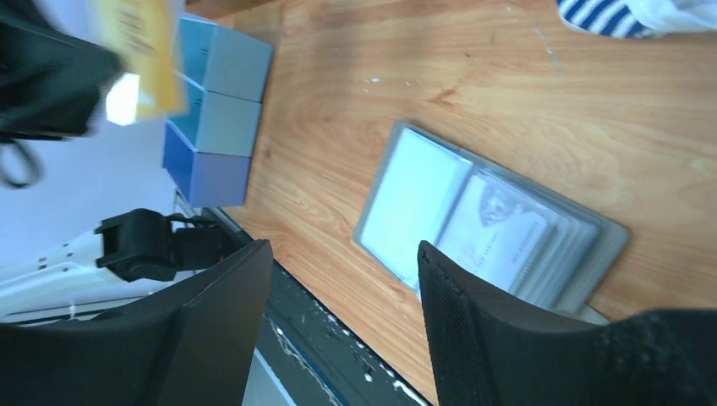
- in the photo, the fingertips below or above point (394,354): above
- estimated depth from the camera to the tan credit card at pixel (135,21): 20.4 centimetres
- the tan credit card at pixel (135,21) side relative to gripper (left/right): left
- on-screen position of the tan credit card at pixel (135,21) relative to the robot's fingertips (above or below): above
